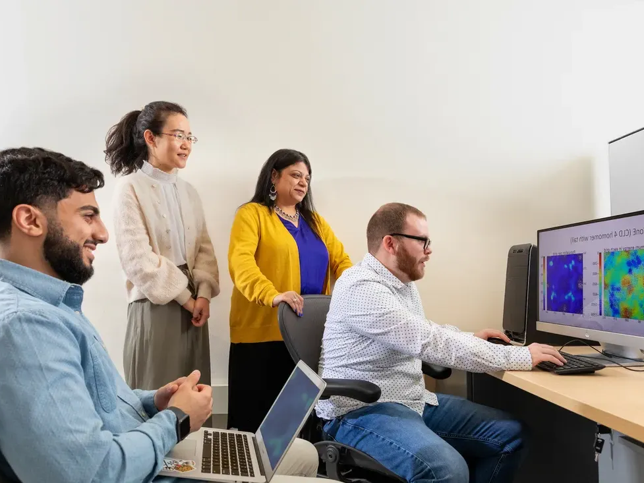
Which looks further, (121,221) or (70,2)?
(70,2)

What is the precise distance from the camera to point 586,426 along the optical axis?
213 centimetres

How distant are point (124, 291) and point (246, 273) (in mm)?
718

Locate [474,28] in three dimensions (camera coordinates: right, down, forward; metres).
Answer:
(0.83, -1.15, 2.90)

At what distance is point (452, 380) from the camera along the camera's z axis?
2.73m

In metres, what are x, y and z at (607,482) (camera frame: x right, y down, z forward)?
(0.76, 0.64, 1.42)

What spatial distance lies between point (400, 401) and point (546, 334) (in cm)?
90

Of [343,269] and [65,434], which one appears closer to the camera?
[65,434]

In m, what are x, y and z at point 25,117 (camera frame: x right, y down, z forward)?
(-1.42, -0.60, 2.59)

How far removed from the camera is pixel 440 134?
285cm

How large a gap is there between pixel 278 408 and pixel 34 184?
75 centimetres

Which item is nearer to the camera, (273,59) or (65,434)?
(65,434)

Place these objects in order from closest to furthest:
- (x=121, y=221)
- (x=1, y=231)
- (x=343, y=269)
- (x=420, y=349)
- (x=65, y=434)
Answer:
(x=65, y=434) < (x=1, y=231) < (x=420, y=349) < (x=121, y=221) < (x=343, y=269)

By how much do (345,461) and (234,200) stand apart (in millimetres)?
1474

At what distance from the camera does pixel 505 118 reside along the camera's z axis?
291 centimetres

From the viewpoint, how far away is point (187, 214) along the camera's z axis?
2.35 m

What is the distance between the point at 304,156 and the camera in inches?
98.4

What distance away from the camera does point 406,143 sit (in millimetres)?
2815

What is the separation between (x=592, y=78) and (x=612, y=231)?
161cm

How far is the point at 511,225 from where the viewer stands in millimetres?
2874

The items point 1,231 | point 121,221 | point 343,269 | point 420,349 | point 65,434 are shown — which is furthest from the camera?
point 343,269

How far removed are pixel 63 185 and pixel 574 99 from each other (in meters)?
2.75

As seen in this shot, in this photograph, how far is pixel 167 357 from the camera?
6.94 feet
